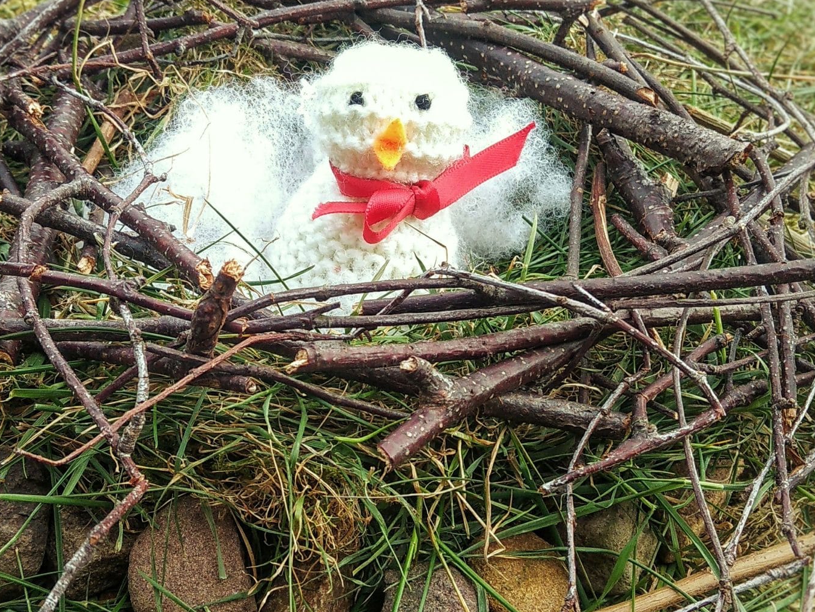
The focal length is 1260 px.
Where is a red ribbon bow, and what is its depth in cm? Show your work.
Position in the image: (421, 192)
Edge pixels: (316, 217), (522, 152)
Size in the image = √((522 − 316)² + (217 − 152)²) = 216 px
Actual size ≈ 5.0 cm
Distance = focal length × actual size / size in the image = 1260 × 5.0 / 216 = 29.2 cm
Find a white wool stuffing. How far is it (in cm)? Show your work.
Position in the image: (280, 152)
Edge pixels: (125, 168), (568, 171)
Size in the image = √((568 − 125)² + (171 − 168)²) = 443 px
Actual size ≈ 11.4 cm
Distance = focal length × actual size / size in the image = 1260 × 11.4 / 443 = 32.4 cm
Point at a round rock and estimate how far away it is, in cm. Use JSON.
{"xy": [194, 578], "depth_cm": 28.5}
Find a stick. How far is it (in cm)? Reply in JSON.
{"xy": [649, 602], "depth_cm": 28.4}
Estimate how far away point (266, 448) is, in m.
0.274
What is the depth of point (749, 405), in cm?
29.7
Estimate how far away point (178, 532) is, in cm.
28.5
